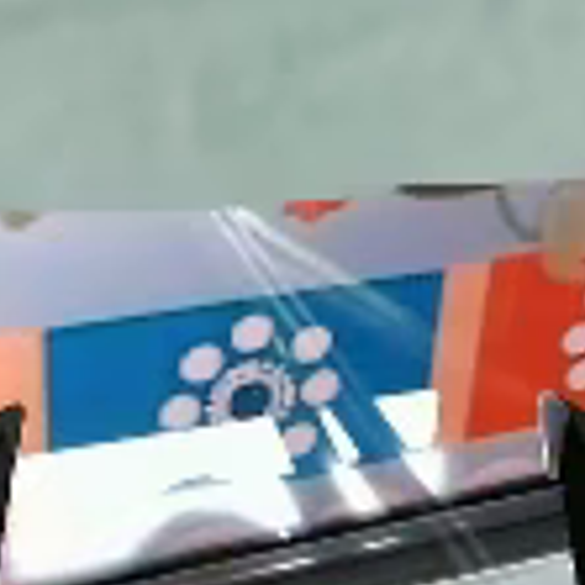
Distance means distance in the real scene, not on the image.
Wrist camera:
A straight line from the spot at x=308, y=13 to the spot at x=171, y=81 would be 4.3 centimeters long.
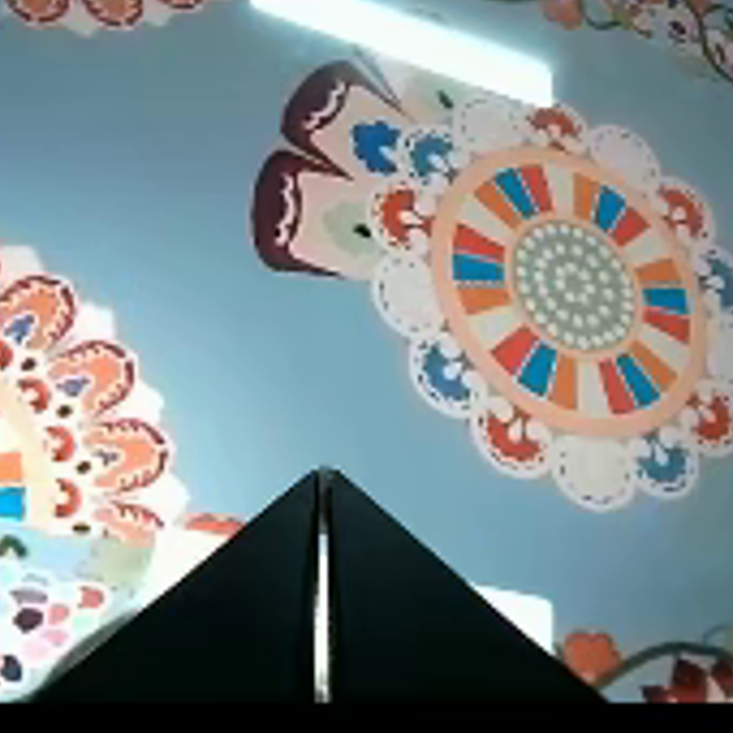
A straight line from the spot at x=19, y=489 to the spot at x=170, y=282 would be 14.9 centimeters long.
